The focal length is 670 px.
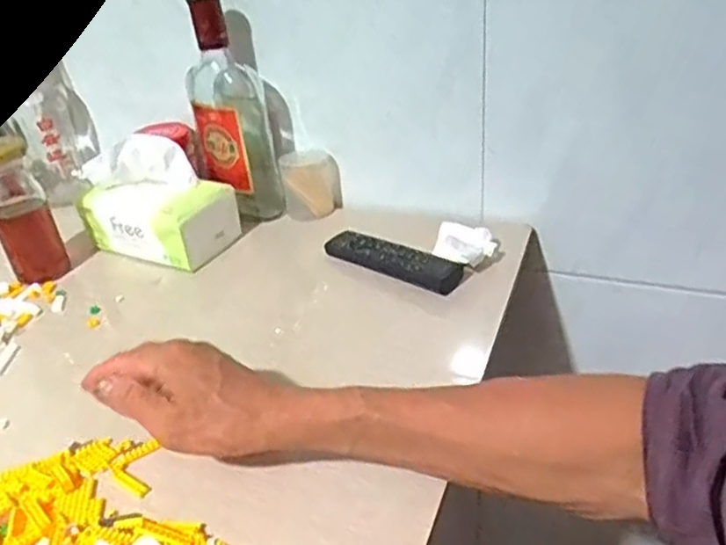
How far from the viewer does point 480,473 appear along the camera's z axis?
0.397 metres

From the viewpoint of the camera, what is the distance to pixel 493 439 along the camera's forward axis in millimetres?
383

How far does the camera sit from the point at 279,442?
1.372ft

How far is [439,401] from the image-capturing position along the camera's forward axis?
0.399 meters

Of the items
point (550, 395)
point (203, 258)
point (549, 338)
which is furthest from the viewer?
point (549, 338)

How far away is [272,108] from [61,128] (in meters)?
0.313

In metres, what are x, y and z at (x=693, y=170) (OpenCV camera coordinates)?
(0.350, -0.108, 0.712)

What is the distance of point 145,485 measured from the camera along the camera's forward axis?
1.506 ft

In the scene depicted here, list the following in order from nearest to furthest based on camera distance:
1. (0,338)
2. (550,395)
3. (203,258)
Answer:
(550,395) → (0,338) → (203,258)

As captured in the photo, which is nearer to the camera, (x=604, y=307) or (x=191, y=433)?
(x=191, y=433)

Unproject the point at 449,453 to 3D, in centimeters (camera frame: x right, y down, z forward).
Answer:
(5.1, 10.7, 39.9)

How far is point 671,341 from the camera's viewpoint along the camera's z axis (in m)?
0.755

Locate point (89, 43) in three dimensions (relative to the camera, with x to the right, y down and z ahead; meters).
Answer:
(-0.332, -0.278, 0.815)

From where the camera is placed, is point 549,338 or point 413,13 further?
point 549,338

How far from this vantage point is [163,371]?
43.8 cm

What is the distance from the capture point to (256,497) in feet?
1.460

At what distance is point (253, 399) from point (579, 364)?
51.4cm

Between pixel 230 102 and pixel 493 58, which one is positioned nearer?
pixel 493 58

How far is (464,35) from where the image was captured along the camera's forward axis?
642mm

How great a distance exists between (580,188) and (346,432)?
0.480m

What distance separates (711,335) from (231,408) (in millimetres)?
559

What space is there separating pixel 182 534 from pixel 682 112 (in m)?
0.564

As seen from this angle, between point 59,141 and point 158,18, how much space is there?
0.230 metres
